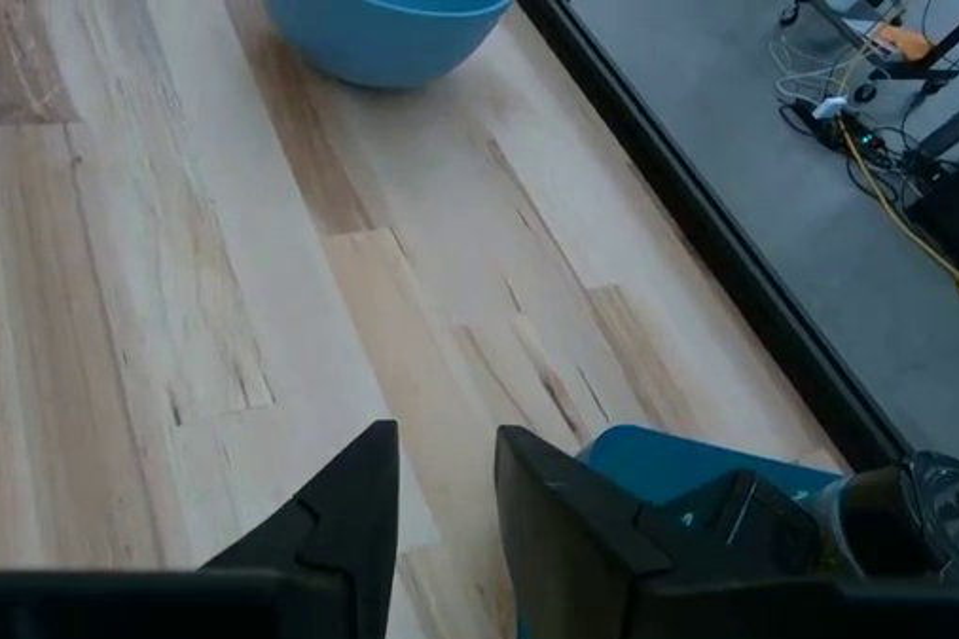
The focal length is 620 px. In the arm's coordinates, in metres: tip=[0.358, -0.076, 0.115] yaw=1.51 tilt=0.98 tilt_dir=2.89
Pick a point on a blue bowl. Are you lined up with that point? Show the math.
Blue bowl: pixel (385, 44)
Where the gripper would land if lowered straight down: (324, 602)
Gap right in the image ≈ 0.005 m
Gap up in the image ≈ 0.251 m
Image right, in the arm's axes = (cos(yaw), sin(yaw)) = (cos(1.51), sin(1.51)) = (0.061, 0.998)
Image up, in the arm's axes = (-sin(yaw), cos(yaw)) = (-0.998, 0.061)
Move = gap right × image right + gap up × image up = 0.005 × (0.061, 0.998) + 0.251 × (-0.998, 0.061) = (-0.250, 0.020) m
New position = tip + move = (0.358, -0.076) + (-0.250, 0.020) = (0.108, -0.056) m
Distance to move = √((-0.250)² + 0.020²) = 0.251 m
Lined up (within 0.02 m)? 0.251 ≥ 0.02, so no
